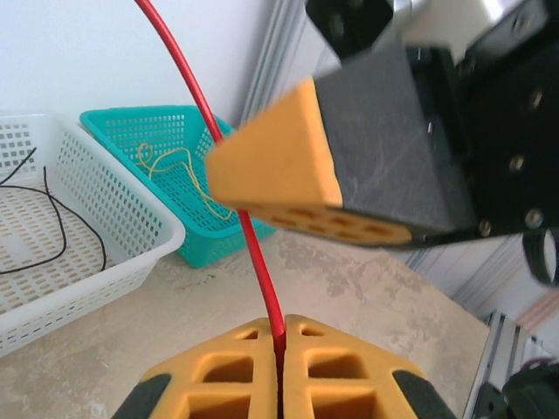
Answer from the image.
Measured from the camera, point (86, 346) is 370 mm away.
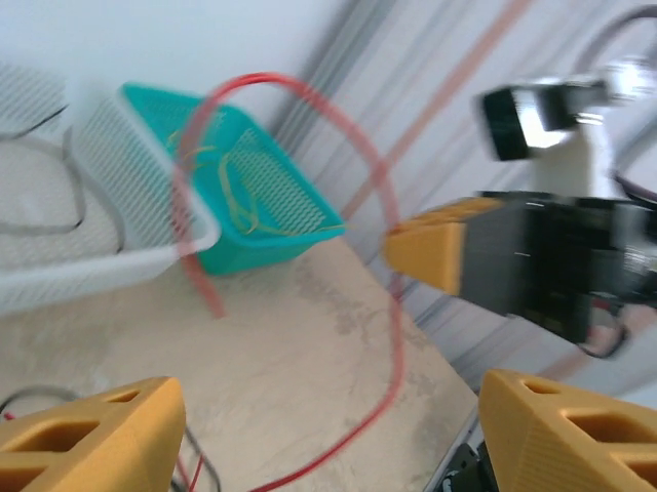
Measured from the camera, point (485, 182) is 771 mm away.
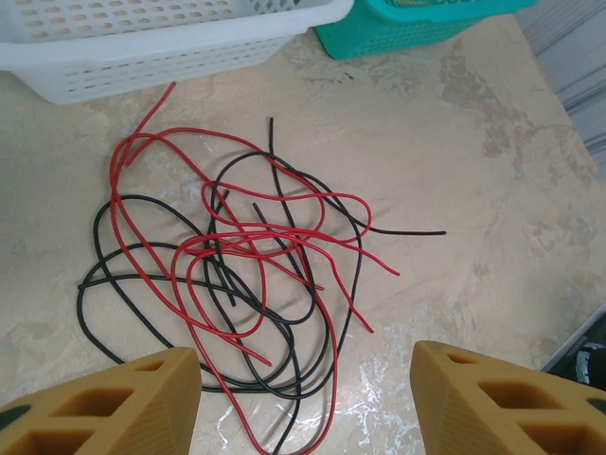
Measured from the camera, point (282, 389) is 280 mm away.
